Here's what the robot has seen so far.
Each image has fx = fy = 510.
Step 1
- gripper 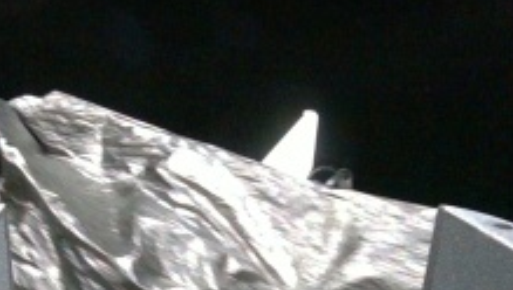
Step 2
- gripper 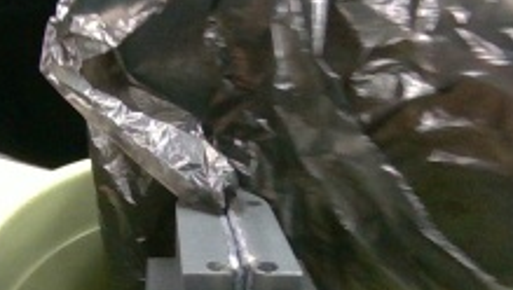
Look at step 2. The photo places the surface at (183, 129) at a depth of 11 centimetres.
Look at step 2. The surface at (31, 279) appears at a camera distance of 18 centimetres.
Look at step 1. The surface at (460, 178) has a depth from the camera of 141 centimetres.
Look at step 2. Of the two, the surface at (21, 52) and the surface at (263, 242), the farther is the surface at (21, 52).
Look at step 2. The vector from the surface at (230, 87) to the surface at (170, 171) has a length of 3 centimetres.
